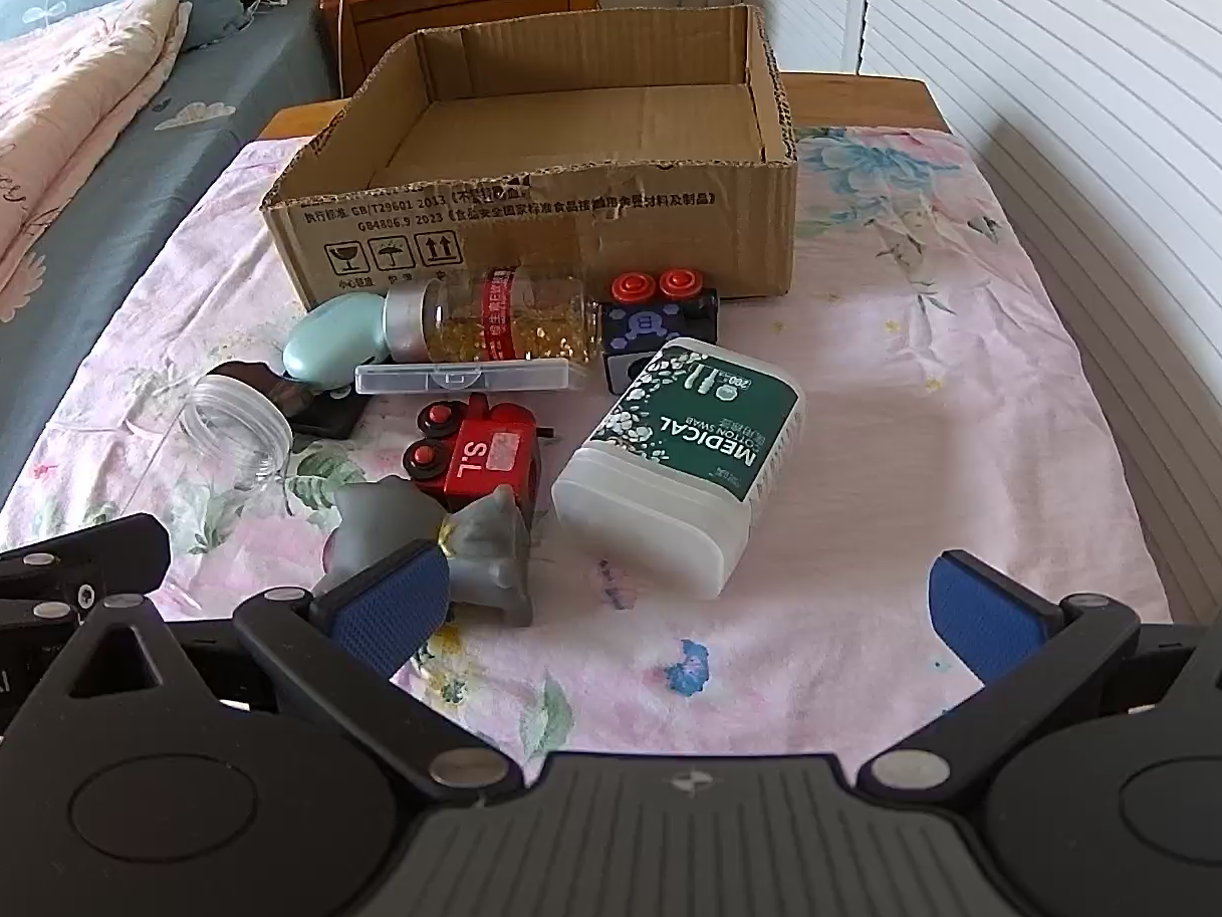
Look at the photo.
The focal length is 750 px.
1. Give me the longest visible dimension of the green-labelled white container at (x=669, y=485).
3.4in.
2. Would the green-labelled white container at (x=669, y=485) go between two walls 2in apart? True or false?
False.
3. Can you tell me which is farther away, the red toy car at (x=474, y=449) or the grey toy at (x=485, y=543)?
The red toy car.
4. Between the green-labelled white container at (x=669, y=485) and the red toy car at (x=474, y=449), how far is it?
3.2in.
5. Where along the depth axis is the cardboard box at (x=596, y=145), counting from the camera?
18.0in.
